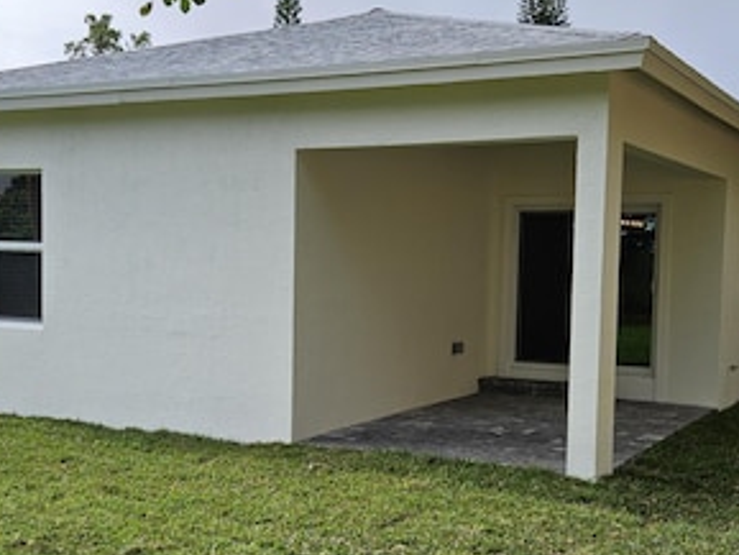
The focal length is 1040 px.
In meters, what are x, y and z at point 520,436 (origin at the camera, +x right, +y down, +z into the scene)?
(1.20, 1.27, 8.18)

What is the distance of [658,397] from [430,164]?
3.29 meters

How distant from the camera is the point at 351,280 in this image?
8.40m

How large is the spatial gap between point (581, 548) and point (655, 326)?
18.7 feet

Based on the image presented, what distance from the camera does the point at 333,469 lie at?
22.1 feet

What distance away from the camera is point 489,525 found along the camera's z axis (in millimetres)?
5414

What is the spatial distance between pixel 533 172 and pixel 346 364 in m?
3.54

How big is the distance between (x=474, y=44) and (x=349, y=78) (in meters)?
0.93

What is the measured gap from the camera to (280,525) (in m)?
5.33

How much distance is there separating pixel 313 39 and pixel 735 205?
436cm

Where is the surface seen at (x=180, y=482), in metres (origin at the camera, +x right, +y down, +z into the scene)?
(-1.17, 1.27, 6.33)

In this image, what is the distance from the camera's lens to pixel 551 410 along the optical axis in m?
9.63

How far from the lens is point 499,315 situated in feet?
36.4

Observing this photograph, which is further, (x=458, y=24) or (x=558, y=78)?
(x=458, y=24)

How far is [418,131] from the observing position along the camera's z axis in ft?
23.5

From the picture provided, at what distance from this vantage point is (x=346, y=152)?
26.8ft

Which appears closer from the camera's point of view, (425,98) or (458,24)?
(425,98)

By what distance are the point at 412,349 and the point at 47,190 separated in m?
3.48

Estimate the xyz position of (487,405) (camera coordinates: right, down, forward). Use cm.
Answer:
(113, 124, 990)

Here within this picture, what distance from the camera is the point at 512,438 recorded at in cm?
806
